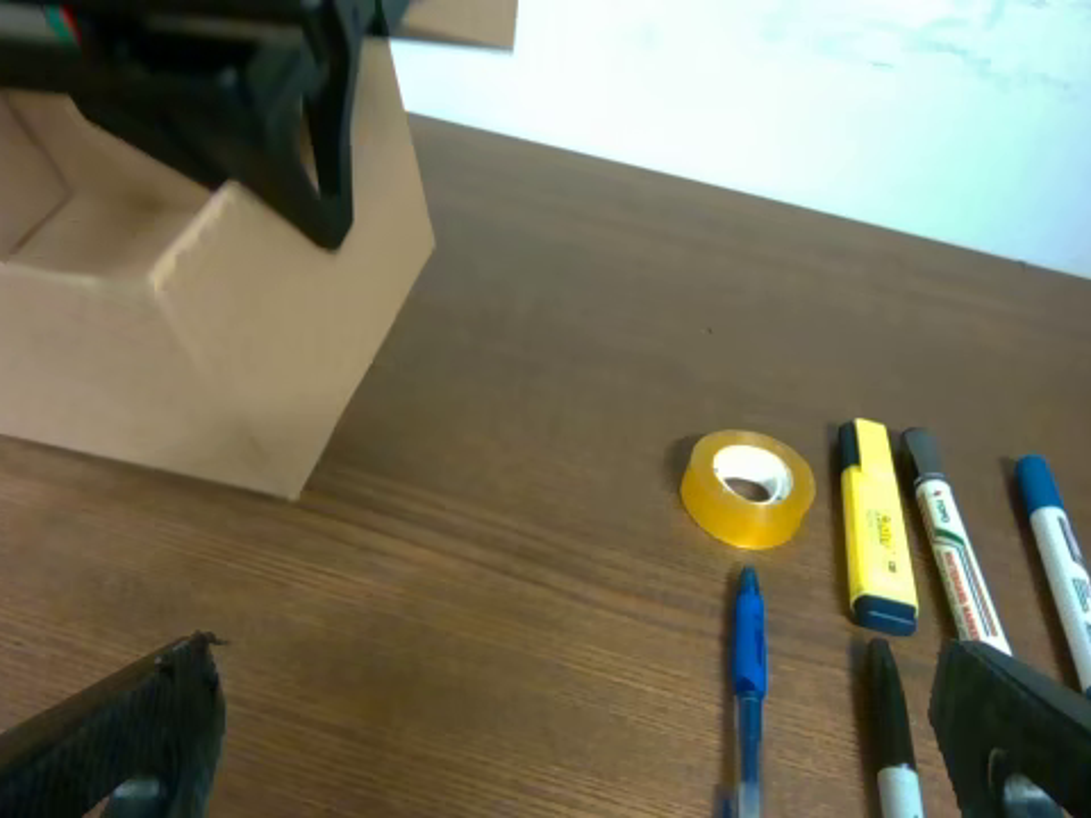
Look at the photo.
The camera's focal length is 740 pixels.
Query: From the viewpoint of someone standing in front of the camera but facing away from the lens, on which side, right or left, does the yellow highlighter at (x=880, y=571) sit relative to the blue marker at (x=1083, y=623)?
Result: left
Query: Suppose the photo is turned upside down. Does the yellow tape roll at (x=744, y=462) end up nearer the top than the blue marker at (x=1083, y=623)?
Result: no
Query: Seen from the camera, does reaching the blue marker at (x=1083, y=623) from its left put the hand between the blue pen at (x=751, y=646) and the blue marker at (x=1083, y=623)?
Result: yes
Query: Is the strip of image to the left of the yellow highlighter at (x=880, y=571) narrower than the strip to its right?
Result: no
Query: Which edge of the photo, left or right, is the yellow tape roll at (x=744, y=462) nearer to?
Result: right
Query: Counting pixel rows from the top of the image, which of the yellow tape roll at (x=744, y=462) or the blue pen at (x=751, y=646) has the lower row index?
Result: the yellow tape roll
